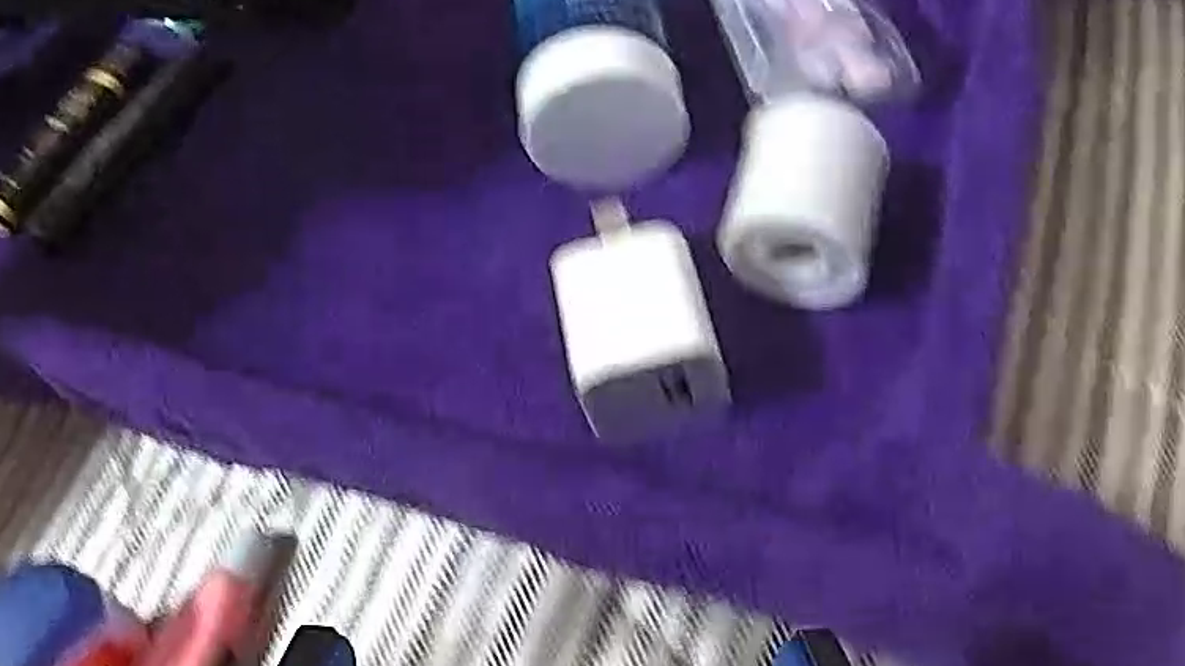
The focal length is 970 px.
How far should the jaws open to grab the white roll? I need it in centimeters. 2.9 centimetres
Along its longest axis, how long is the white roll? I need it in centimeters. 4.2 centimetres
